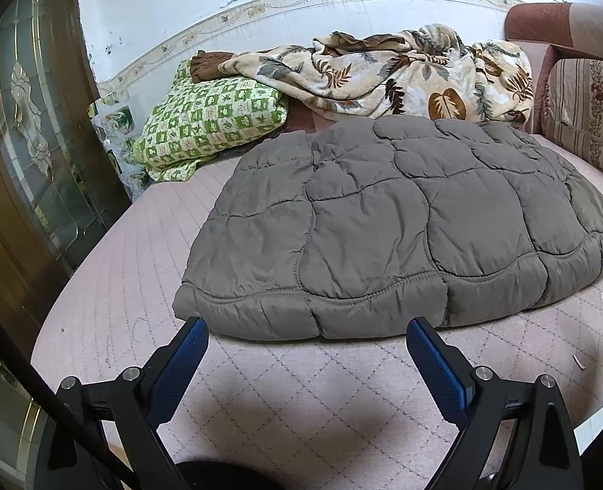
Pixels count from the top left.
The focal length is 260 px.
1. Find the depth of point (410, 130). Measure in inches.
10.9 inches
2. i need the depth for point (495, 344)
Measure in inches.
6.2 inches
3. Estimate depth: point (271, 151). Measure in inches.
13.0 inches
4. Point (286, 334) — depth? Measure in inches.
7.4 inches
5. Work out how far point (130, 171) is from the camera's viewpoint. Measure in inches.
34.5 inches
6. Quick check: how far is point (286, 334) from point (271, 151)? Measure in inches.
9.5 inches
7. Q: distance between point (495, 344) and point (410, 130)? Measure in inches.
10.1 inches
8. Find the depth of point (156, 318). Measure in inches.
10.8 inches
